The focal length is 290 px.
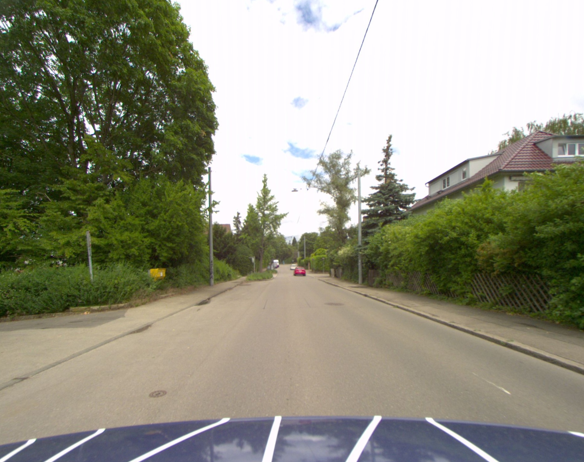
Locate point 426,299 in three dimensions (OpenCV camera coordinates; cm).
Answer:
(583, 301, 1286)

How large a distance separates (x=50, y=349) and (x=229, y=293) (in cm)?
1298

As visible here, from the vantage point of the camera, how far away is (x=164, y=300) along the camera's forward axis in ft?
44.7

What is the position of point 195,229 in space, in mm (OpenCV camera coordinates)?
(-5229, -22, 15781)

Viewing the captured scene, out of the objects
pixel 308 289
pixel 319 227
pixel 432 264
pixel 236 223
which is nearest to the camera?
pixel 432 264

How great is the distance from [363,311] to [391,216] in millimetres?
14371

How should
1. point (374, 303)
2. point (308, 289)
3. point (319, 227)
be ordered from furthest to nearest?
point (319, 227), point (308, 289), point (374, 303)

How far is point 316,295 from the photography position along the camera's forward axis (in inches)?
626

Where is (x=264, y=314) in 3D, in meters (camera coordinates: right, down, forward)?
(-0.98, 2.96, 10.10)

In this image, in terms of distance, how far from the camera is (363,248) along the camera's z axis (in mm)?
22671

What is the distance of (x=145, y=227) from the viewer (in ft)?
47.2

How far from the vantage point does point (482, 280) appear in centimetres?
982

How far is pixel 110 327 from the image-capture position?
8.14m

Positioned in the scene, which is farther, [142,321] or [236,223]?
[236,223]

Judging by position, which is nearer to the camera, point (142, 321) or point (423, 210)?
point (142, 321)

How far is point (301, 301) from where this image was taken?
13.4m

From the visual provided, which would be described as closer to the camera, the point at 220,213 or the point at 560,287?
the point at 560,287

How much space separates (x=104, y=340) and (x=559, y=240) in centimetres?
1015

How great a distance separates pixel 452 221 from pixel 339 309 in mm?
5020

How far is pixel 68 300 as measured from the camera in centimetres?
970

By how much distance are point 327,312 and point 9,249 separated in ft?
43.4

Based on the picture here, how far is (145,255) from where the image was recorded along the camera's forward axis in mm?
13413

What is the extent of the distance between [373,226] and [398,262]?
7.84 m
